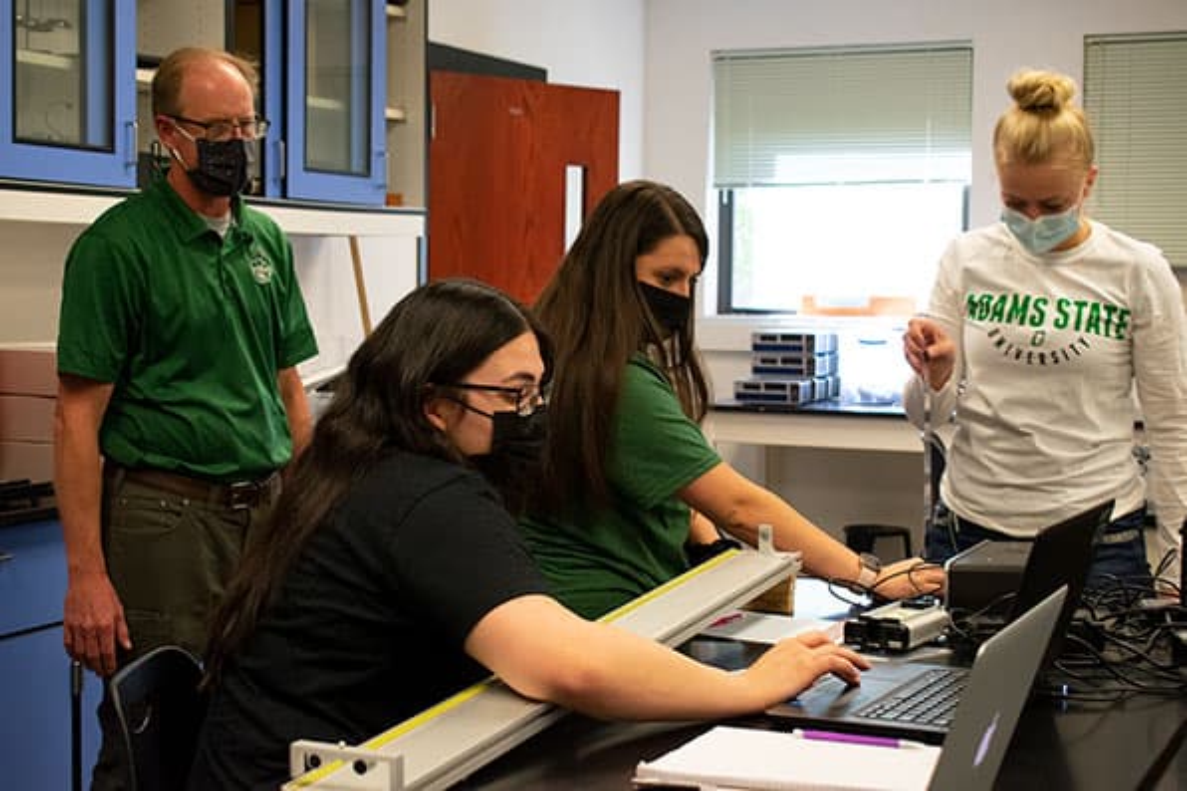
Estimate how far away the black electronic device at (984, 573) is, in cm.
201.8
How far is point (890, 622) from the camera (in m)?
1.938
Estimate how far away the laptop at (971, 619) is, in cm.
172.1
